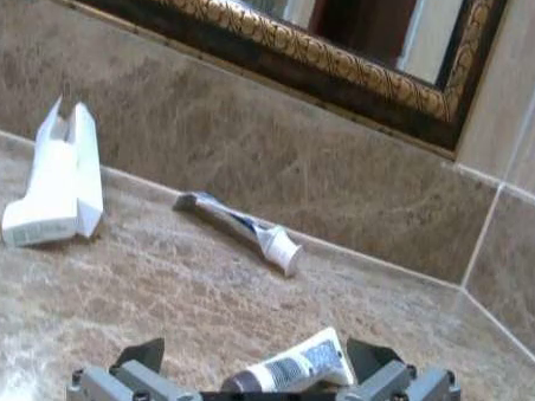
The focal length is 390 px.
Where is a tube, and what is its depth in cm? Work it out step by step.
Pixel: (271, 240)
Opposite edges: (186, 193), (297, 259)
Span in pixels = √((297 - 186)² + (259 - 193)²) = 129 px
Actual span ≈ 13.7 cm
Depth = focal length · actual span / span in pixels = 390 · 13.7 / 129 = 41.4 cm
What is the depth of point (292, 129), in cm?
47.3
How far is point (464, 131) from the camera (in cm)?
50.6
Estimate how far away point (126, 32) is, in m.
0.433
